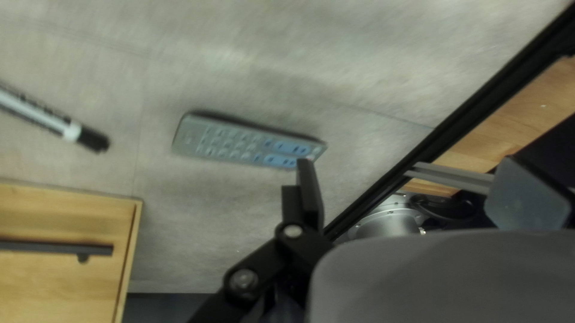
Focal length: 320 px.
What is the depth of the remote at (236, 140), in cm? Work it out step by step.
Actual size ≈ 14.9 cm
Endpoints: (176, 130), (320, 155)
Size in the image = √((320 − 176)² + (155 − 130)²) = 146 px
Depth = focal length × actual size / size in the image = 320 × 14.9 / 146 = 32.7 cm
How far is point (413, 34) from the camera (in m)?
0.262
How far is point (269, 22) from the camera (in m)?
0.239
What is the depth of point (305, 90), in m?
0.297
